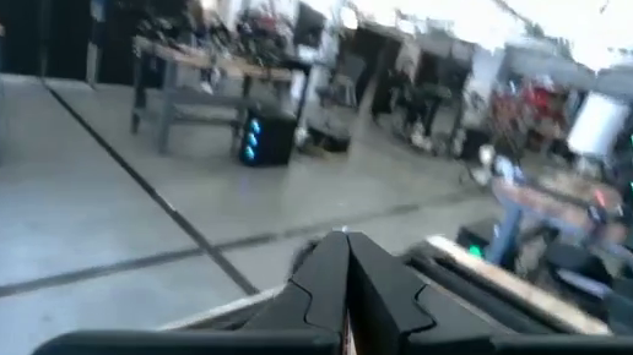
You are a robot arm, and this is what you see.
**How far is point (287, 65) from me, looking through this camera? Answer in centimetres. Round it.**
376

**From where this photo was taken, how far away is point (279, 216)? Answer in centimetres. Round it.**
281

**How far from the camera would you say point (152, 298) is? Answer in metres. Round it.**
1.71

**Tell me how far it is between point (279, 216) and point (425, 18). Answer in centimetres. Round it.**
334

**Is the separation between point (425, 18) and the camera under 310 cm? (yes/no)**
no

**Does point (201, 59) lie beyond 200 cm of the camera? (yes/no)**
yes

